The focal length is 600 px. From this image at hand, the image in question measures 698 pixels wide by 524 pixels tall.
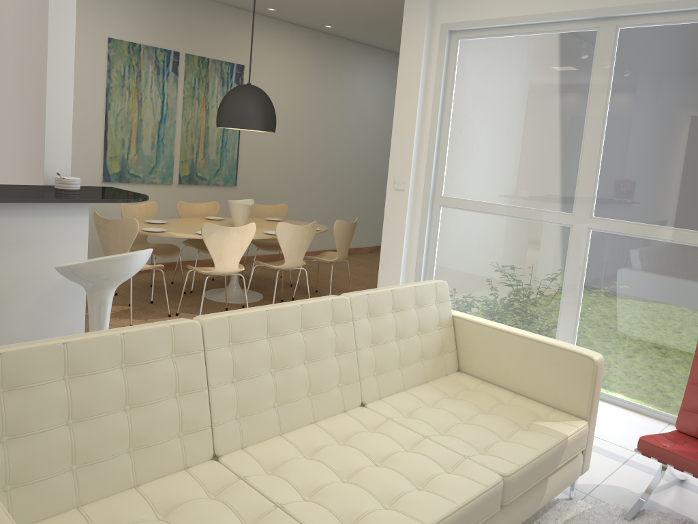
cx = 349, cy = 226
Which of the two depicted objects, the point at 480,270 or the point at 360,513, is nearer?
the point at 360,513

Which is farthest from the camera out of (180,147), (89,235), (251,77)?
(251,77)

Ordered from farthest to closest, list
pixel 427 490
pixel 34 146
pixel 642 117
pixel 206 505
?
pixel 642 117, pixel 34 146, pixel 427 490, pixel 206 505

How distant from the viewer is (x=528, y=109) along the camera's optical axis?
4605mm

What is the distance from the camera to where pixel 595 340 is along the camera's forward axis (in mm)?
4300

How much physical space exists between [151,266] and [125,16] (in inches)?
116

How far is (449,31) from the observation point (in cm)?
504

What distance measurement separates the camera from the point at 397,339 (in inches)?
117

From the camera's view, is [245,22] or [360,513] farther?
[245,22]

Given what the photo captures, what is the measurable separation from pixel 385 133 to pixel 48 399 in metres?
8.22

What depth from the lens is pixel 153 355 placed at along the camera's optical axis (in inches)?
80.4

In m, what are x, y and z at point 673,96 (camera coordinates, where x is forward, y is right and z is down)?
(3.91, 2.10, -0.84)

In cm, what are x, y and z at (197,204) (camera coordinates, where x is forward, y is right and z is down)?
(666, -167, -24)

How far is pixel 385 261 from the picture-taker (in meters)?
5.43

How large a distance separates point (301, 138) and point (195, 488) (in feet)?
22.1

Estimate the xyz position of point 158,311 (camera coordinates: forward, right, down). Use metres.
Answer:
(5.47, -1.73, 0.77)

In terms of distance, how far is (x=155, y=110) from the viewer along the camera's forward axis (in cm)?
673

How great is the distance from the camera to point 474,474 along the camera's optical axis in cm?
223

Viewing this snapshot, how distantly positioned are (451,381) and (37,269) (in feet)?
7.26

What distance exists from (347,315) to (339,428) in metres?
0.49

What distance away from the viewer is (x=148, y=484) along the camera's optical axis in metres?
1.96

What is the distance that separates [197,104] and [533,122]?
412 cm

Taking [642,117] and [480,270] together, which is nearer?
[642,117]
